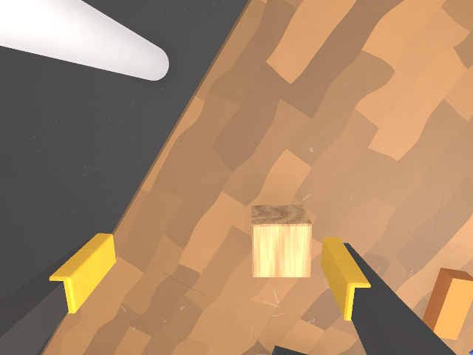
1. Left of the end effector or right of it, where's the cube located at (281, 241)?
right
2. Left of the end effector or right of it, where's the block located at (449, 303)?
right
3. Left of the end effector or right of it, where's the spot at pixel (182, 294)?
left
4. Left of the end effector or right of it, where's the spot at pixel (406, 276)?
right
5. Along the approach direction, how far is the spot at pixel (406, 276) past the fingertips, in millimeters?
97 millimeters
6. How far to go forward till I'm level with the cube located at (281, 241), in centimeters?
6.4 centimeters
